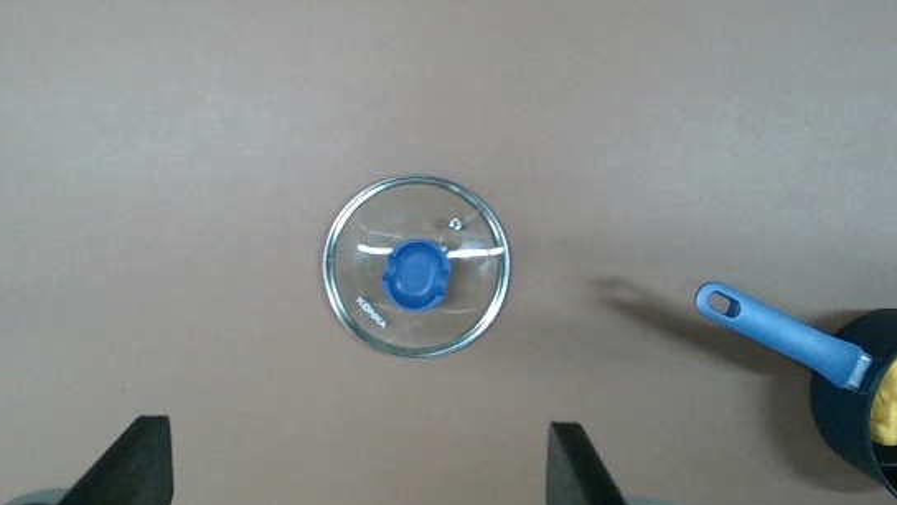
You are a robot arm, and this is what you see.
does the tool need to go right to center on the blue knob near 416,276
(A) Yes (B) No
A
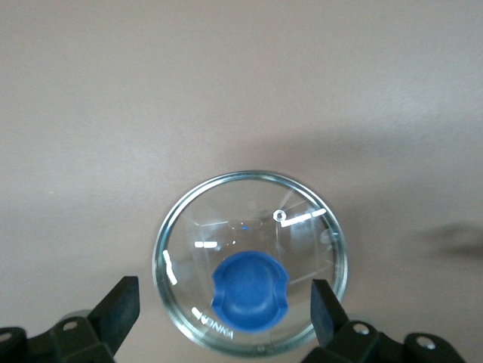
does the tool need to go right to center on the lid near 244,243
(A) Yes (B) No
A
